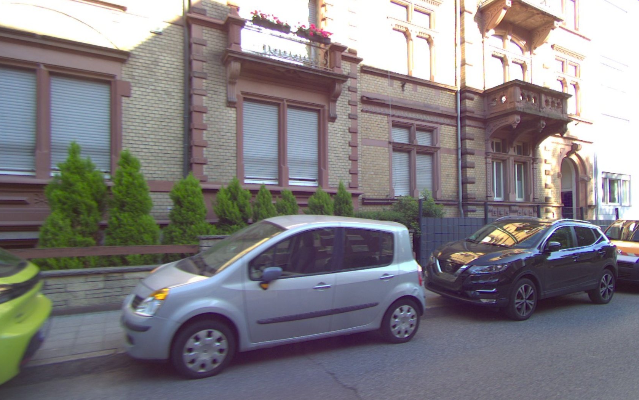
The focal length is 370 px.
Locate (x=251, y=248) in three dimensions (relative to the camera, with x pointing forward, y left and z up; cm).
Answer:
(411, 73, -51)

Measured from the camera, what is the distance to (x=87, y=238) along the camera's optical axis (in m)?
6.82

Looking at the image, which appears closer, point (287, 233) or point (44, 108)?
point (287, 233)

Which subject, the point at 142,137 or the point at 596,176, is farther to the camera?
the point at 596,176

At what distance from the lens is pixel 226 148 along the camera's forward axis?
9.26 metres

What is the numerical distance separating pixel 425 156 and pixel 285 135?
17.4 feet

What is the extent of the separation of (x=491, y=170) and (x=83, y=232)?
13.1m

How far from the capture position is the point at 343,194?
368 inches

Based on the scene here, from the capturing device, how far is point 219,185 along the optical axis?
8.27 metres

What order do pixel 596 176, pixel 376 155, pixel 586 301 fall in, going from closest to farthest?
pixel 586 301 → pixel 376 155 → pixel 596 176

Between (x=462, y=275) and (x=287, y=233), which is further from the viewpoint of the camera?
(x=462, y=275)

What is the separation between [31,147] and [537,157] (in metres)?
16.4

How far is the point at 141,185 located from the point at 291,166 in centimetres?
390

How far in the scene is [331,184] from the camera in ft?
34.7

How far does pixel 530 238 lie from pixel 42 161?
413 inches

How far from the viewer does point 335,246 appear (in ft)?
14.7

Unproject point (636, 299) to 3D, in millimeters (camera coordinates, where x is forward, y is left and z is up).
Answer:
(6952, -6216, -1873)

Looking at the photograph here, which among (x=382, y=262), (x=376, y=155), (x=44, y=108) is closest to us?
(x=382, y=262)

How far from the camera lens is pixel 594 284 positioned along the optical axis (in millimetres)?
6887

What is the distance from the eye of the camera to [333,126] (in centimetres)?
1069

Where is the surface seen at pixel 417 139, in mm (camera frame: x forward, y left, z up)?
(12717, -3375, 1984)

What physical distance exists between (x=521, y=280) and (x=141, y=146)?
8126 mm

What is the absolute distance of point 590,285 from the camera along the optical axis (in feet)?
22.8
